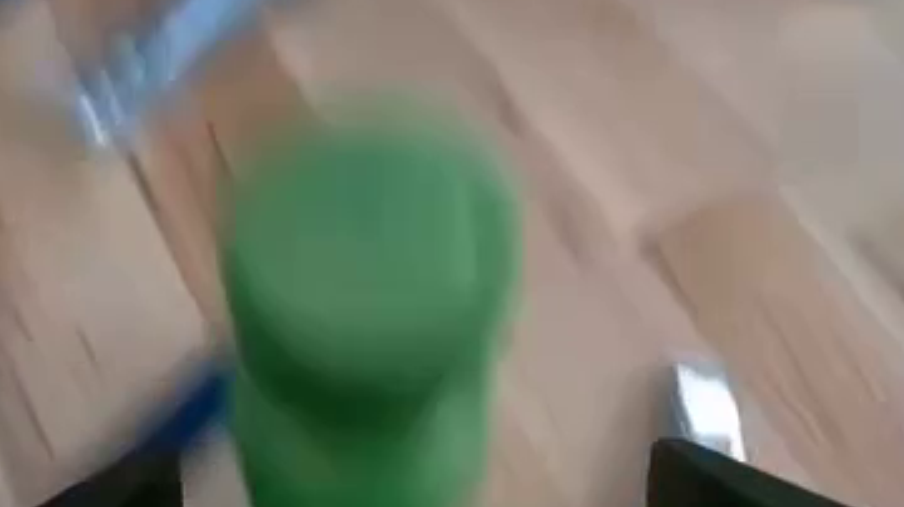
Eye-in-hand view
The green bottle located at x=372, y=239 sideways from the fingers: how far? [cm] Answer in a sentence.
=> I need to move sideways to line up with the green bottle located at x=372, y=239, and the move is 0.9cm left.
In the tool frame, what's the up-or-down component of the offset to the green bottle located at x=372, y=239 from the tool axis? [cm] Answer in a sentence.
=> To line the gripper up with the green bottle located at x=372, y=239 in its own frame, it must move 4.1cm up.
